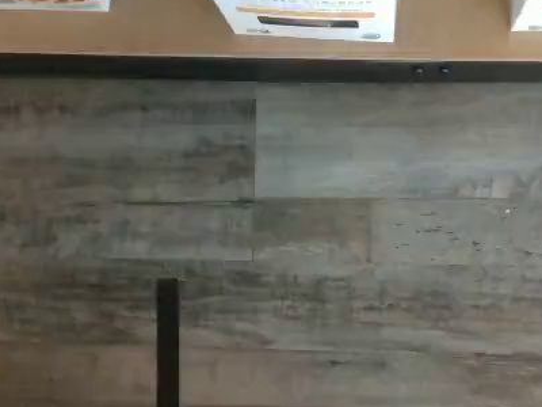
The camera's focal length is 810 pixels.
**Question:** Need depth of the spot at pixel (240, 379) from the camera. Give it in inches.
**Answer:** 26.3in

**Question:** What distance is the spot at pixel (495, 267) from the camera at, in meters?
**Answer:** 0.645m

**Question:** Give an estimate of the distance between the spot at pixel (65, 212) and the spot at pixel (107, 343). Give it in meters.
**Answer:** 0.117m

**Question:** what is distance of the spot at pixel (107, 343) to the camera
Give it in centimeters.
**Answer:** 68.8cm

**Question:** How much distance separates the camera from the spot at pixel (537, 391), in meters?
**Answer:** 0.631m

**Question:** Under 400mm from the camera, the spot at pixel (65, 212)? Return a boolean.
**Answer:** False

